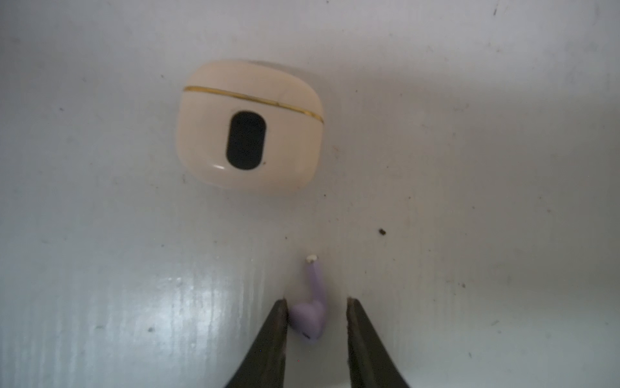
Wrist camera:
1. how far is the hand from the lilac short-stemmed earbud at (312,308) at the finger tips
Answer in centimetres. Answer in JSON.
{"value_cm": 0.4}
